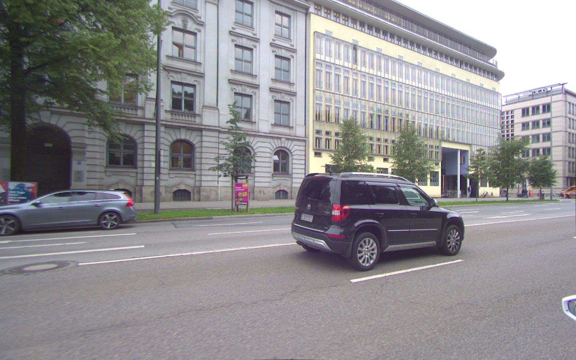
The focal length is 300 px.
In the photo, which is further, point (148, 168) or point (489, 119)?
point (489, 119)

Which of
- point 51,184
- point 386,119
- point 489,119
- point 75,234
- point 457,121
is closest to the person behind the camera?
point 75,234

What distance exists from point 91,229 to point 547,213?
65.5ft

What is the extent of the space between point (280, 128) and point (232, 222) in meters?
18.1

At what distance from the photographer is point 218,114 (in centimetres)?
2527

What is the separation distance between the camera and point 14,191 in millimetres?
11794

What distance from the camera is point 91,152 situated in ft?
66.8

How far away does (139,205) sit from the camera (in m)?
11.1

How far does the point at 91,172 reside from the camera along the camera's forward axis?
2035 cm

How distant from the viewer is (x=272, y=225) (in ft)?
16.5

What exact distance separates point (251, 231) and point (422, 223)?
15.7 ft

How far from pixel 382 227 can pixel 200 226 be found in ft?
22.5

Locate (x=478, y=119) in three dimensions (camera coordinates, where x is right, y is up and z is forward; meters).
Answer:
(29.79, 9.54, 46.62)

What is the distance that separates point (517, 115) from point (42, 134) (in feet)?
285

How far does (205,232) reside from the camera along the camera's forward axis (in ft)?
28.6

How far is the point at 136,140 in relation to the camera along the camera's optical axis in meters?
22.1

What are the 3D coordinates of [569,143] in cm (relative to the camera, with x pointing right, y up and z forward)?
(6140, 809, 6484)

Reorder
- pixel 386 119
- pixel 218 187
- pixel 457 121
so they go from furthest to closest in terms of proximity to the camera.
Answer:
pixel 457 121, pixel 386 119, pixel 218 187

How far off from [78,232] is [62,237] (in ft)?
3.67

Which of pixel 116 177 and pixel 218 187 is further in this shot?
pixel 218 187

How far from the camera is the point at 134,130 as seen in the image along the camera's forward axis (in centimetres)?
2193

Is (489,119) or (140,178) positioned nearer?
(140,178)

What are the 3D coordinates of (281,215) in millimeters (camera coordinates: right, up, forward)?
(-140, -529, 4891)
